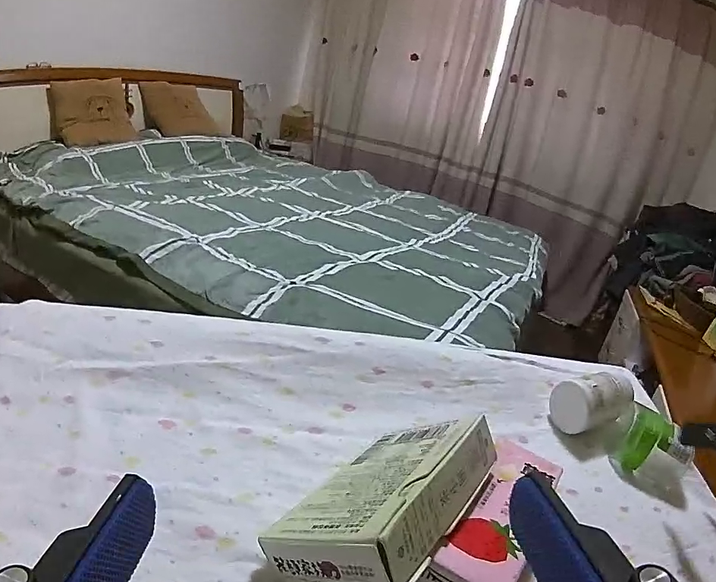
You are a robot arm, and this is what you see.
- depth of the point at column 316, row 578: 173 millimeters.
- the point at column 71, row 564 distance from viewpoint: 63 millimeters.
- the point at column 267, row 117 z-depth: 3360 millimeters.
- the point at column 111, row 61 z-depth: 2034 millimeters.
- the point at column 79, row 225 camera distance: 1119 millimeters.
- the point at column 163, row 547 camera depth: 190 millimeters.
